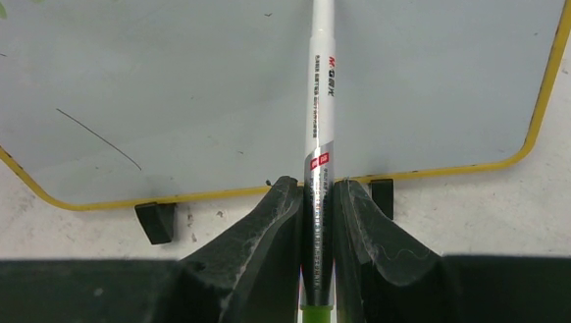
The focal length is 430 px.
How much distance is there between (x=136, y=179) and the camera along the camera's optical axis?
0.862 feet

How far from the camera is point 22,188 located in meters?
0.325

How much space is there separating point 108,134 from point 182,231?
0.087m

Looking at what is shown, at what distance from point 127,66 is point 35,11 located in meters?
0.041

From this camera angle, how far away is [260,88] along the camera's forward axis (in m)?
0.209

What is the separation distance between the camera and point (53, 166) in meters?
0.254

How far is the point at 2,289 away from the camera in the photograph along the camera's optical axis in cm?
3.3

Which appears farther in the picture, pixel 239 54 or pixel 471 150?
pixel 471 150

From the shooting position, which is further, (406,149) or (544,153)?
(544,153)

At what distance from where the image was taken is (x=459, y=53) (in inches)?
7.37

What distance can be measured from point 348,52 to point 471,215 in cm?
13.9

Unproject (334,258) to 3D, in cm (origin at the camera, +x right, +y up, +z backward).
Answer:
(1.4, -2.8, -12.3)

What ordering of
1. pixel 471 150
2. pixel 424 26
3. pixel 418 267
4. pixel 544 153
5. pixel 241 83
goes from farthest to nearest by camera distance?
pixel 544 153, pixel 471 150, pixel 241 83, pixel 424 26, pixel 418 267

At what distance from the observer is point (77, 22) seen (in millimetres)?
185

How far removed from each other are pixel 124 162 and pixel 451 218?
19.9cm

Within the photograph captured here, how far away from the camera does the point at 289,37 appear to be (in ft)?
0.610

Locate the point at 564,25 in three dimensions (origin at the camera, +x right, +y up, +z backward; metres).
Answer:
(0.123, 0.060, -0.173)

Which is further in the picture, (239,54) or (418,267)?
(239,54)

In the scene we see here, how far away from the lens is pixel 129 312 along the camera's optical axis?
3.1cm

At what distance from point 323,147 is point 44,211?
0.254 metres

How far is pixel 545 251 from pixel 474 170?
2.51 inches

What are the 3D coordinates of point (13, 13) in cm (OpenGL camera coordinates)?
(-11.2, 6.2, -18.3)

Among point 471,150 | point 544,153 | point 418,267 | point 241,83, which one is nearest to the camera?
point 418,267
